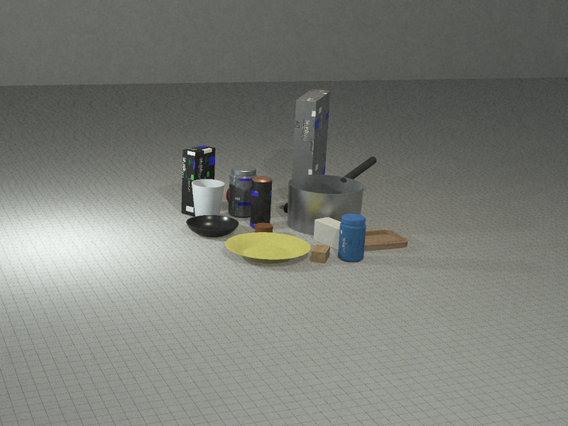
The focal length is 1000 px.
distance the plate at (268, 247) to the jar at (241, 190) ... 0.27 metres
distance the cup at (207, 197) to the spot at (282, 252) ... 0.29 metres
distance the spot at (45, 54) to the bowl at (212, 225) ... 2.26 metres
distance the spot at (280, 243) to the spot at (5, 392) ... 0.96 metres
